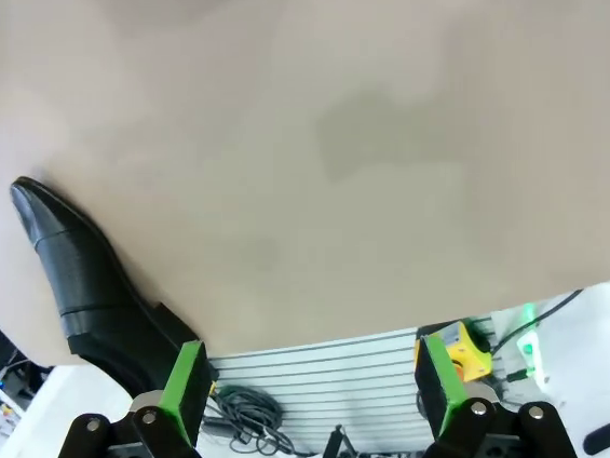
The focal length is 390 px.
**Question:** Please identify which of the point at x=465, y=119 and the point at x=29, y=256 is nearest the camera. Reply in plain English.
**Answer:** The point at x=465, y=119 is nearer the lens.

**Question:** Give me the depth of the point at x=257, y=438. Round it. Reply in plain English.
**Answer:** The camera is 76cm from the point at x=257, y=438.

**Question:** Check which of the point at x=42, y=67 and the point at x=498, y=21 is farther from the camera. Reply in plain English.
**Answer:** The point at x=42, y=67 sits farther back.

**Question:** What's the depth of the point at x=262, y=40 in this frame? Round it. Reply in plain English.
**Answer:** Approximately 21cm.

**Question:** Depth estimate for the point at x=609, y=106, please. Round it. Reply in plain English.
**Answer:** Roughly 17cm from the viewpoint.

